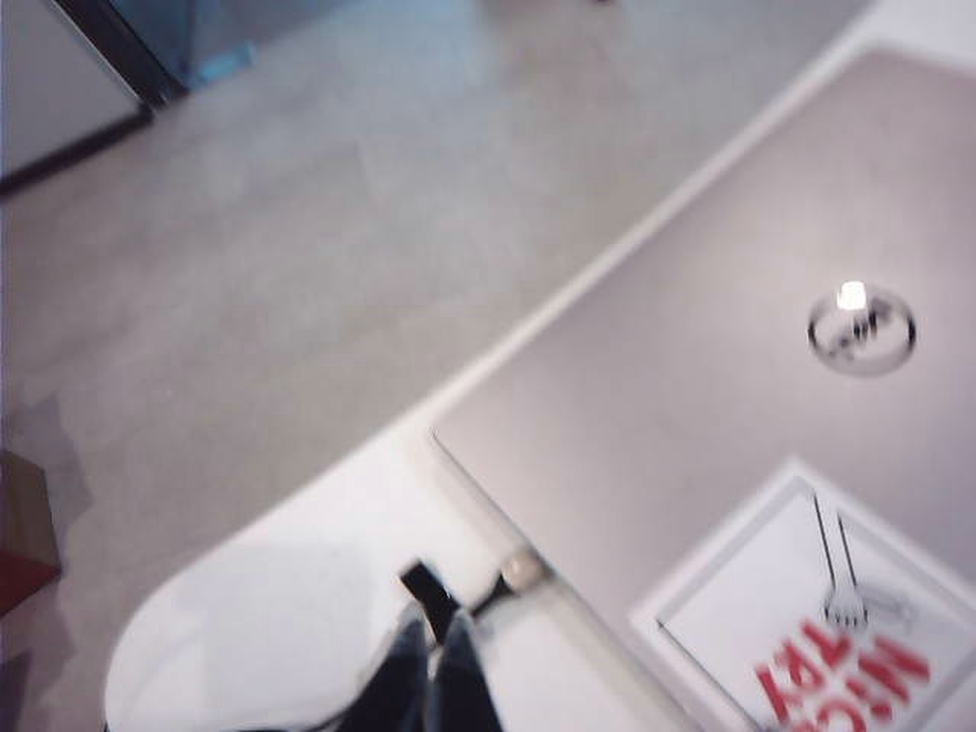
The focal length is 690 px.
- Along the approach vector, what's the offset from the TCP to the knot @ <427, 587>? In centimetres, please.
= 15.7
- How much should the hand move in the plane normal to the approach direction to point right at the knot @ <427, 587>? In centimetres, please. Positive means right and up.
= (-2.5, -15.6)
